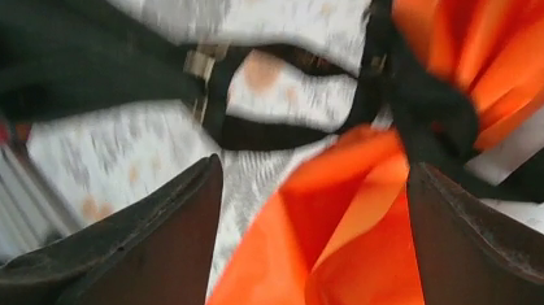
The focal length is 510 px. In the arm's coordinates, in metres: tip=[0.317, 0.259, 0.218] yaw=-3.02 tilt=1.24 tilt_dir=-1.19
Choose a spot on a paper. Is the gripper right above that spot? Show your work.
Paper: at (330, 304)
Spot straight below the gripper: (519, 216)
Gap right in the picture: about -0.085 m
Gap up in the picture: about -0.049 m
Picture right, in the arm's axes = (cos(yaw), sin(yaw)) = (cos(-3.02), sin(-3.02)) = (-0.993, -0.121)
Picture up, in the arm's axes = (-sin(yaw), cos(yaw)) = (0.121, -0.993)
Move = gap right * picture right + gap up * picture up = -0.085 * (-0.993, -0.121) + (-0.049) * (0.121, -0.993) = (0.078, 0.059) m
New position = tip + move = (0.317, 0.259) + (0.078, 0.059) = (0.395, 0.318) m
Length of the move = sqrt(0.078^2 + 0.059^2) = 0.098 m
Lined up (within 0.02 m)? 0.098 >= 0.02, so no
